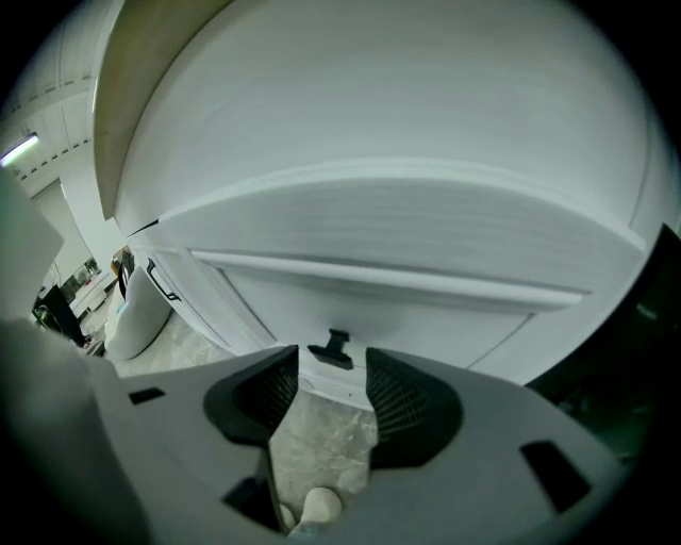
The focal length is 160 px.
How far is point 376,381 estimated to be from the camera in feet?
0.27

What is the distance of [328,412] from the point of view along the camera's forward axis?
441 millimetres

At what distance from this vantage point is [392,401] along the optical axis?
0.07 meters

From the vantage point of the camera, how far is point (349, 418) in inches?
16.72

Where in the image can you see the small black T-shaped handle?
(333,349)

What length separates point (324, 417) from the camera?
1.412 feet
